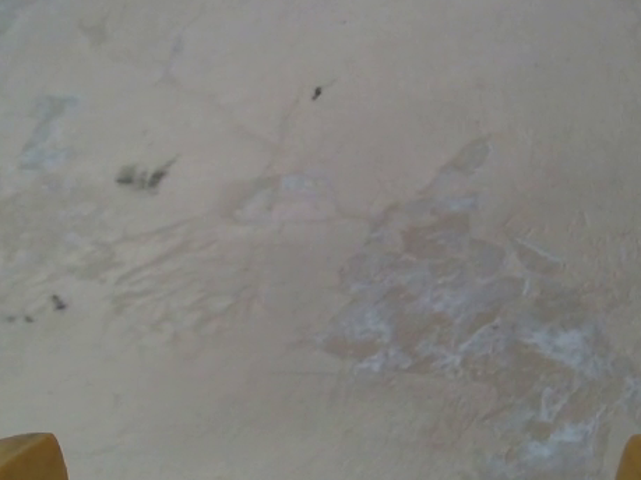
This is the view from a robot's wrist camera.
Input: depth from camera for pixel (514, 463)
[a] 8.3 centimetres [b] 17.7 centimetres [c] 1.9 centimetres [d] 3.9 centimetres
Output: [b]
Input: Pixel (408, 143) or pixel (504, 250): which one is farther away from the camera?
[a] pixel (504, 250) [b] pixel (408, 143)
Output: [b]
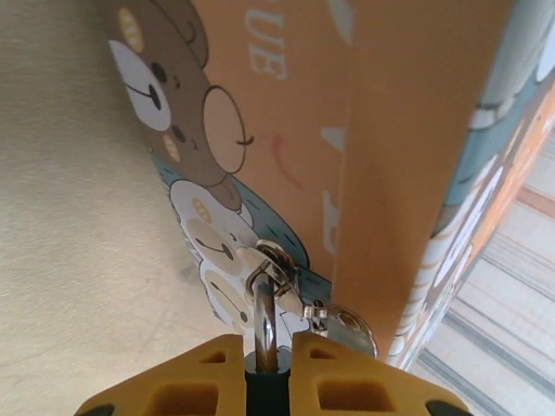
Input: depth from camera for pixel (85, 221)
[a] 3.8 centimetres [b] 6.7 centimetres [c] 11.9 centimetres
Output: [c]
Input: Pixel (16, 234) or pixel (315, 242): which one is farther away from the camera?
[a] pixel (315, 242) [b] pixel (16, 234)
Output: [b]
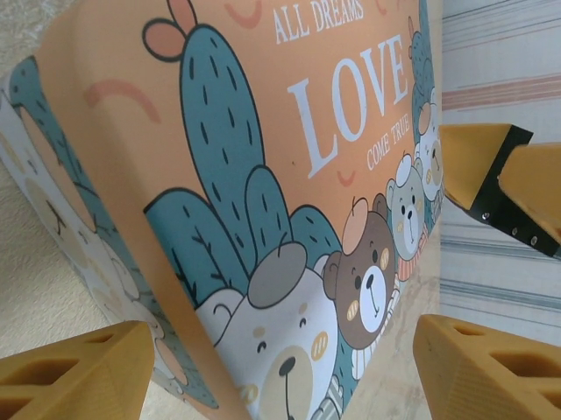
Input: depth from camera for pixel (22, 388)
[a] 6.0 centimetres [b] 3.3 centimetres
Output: [a]
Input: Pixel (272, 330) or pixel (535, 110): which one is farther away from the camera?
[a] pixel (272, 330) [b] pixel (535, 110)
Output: [b]
